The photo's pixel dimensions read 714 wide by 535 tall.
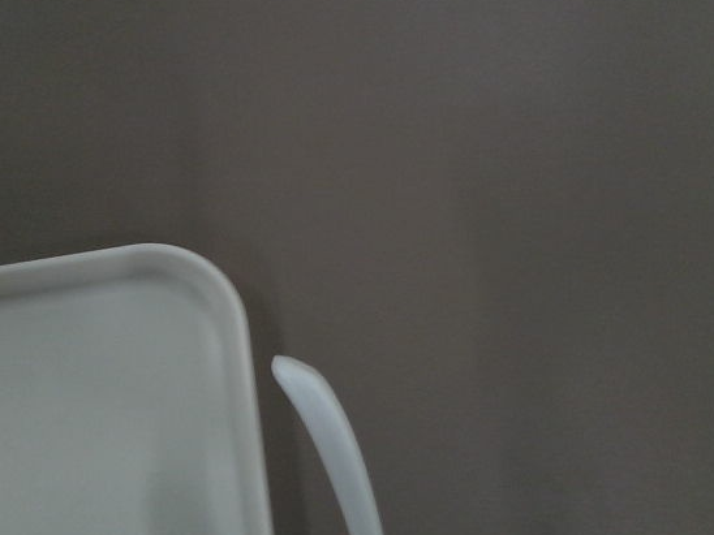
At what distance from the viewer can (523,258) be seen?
0.274 m

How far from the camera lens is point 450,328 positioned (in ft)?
0.865

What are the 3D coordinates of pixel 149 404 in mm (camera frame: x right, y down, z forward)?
(-81, 53, 234)

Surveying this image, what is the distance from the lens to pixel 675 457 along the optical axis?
28.2cm

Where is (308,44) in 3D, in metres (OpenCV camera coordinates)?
(-0.021, -0.096, 0.261)

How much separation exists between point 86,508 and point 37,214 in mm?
115

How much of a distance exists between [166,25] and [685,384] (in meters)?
0.281

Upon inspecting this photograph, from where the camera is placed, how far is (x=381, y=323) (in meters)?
0.257

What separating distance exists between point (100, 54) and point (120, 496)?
175 millimetres

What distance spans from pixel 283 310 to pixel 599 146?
0.544ft

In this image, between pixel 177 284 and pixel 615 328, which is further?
pixel 615 328

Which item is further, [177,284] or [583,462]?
[583,462]

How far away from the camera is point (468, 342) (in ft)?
0.869

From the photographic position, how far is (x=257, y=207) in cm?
25.0

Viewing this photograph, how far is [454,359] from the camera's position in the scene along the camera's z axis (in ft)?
0.862

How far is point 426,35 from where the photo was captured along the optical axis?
0.894 feet

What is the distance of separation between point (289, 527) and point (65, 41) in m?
0.216

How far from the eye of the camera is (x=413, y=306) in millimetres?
261

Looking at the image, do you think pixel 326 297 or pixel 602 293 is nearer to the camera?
pixel 326 297

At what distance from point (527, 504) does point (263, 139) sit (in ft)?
0.632

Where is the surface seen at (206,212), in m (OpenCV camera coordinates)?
(-0.062, -0.022, 0.246)
